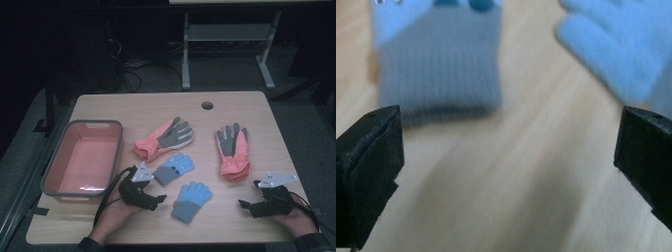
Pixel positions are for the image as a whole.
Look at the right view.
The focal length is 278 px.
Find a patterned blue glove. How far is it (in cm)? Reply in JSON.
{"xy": [437, 34], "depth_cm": 13.6}
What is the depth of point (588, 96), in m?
0.141
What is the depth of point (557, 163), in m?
0.125
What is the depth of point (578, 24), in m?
0.158
